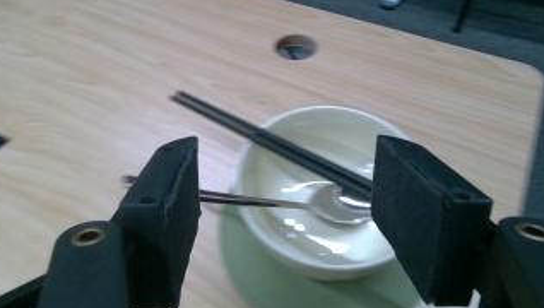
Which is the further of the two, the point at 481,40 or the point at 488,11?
the point at 488,11

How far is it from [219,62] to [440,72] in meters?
0.239

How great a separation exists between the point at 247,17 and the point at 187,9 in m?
0.086

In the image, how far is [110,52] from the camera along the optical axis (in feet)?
1.432

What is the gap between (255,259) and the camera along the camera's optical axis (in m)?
0.274

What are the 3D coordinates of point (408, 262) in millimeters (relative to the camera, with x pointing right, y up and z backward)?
(30, -24, -84)

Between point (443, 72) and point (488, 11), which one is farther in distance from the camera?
point (488, 11)

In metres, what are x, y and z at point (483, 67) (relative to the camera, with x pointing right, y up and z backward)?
(0.225, 0.092, -0.402)

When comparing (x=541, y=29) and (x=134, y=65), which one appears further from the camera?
(x=541, y=29)

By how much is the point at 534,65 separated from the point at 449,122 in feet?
4.392

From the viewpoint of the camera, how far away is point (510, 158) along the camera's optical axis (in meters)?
0.328

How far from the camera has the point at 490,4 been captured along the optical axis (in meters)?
1.642

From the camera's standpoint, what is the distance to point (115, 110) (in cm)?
37.5

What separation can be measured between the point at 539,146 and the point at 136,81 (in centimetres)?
123.0

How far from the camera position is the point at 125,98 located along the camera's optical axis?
0.385m

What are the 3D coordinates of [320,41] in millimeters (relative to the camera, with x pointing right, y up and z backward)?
(57, 132, -436)

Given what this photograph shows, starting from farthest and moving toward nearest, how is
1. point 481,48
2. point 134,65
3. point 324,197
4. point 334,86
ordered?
point 481,48 → point 134,65 → point 334,86 → point 324,197

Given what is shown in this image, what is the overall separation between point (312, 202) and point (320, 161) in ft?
0.099

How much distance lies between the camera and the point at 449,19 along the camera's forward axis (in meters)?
1.579

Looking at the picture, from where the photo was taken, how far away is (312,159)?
0.894 feet

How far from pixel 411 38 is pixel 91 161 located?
0.372 meters

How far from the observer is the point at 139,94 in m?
0.387

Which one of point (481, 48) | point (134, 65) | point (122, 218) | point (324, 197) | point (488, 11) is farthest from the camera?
point (488, 11)
